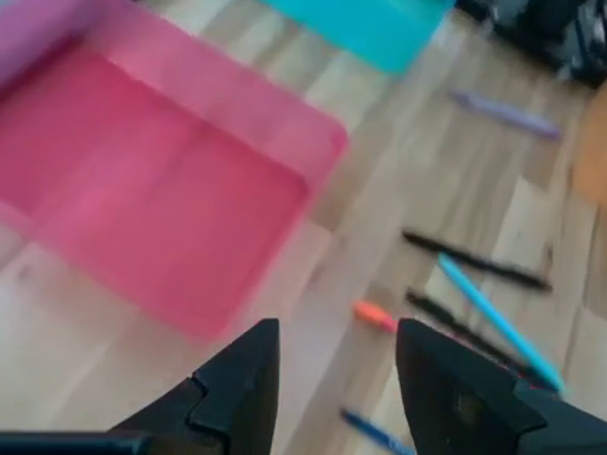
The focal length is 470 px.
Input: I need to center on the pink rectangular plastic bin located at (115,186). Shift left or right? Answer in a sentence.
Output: To bring the tool in line with the pink rectangular plastic bin located at (115,186), nudge it left.
